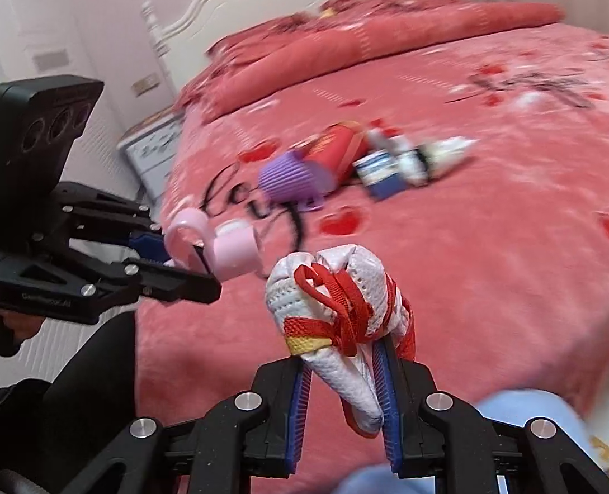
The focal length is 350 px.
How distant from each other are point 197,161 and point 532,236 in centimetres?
63.5

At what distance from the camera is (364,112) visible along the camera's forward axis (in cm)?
61.5

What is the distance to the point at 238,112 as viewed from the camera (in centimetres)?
92.9

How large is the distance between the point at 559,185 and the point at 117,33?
89.23 inches

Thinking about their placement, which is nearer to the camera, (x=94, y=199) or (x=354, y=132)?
(x=94, y=199)

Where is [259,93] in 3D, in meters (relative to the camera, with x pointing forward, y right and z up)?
(0.952, -0.142, 0.454)

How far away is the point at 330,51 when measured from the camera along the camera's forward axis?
0.934m

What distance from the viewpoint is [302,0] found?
5.786 feet

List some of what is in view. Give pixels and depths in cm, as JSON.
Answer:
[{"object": "red bed", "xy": [534, 162], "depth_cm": 34.1}, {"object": "nightstand", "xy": [151, 147], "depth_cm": 172.2}]

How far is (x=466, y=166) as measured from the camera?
36.8 centimetres

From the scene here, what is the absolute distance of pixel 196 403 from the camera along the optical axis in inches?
9.97

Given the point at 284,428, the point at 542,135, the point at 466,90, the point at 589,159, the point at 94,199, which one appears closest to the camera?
the point at 284,428

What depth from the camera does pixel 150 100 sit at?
1896mm

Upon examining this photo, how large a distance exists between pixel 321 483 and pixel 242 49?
146.6 centimetres

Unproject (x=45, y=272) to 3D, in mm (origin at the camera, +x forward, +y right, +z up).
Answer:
(127, -121, -11)

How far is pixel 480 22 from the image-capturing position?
0.976 meters

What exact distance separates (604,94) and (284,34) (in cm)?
121.1

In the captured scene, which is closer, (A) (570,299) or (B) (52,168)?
(B) (52,168)
